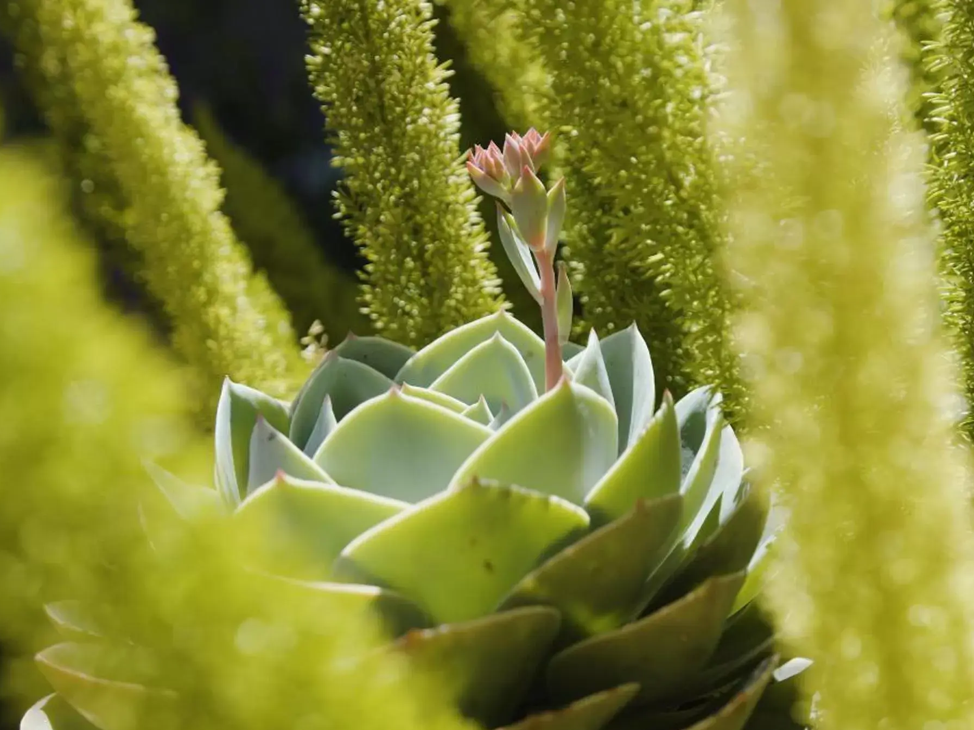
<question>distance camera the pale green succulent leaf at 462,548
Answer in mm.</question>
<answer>330</answer>
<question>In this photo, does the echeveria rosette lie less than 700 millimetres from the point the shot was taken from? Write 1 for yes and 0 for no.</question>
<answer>1</answer>
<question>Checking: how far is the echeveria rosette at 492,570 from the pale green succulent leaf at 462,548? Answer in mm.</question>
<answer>10</answer>
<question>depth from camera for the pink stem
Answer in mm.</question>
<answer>366</answer>
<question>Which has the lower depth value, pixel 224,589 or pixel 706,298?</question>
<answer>pixel 224,589</answer>
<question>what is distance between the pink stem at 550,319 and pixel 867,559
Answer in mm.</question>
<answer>150</answer>
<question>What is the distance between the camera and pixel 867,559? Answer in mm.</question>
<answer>230</answer>
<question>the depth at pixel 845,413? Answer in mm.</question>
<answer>227</answer>
